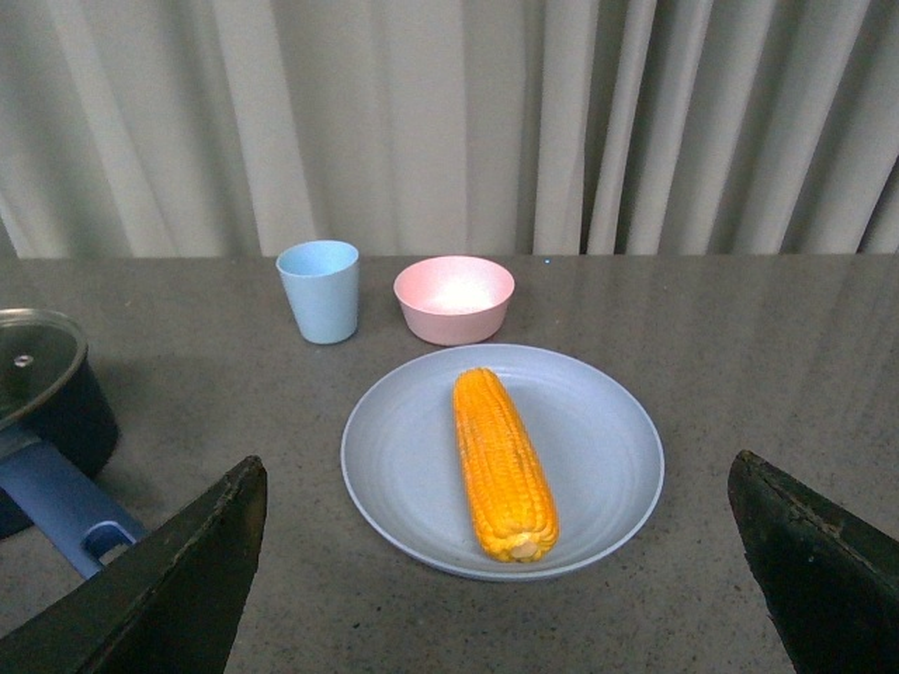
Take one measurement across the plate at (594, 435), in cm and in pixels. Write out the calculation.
Real size ≈ 21.5 cm
Edge pixels: (342, 462), (663, 462)
Size in the image = 663 - 342 = 321 px
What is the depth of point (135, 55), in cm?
58.0
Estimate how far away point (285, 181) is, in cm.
65.1
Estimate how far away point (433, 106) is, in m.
0.601
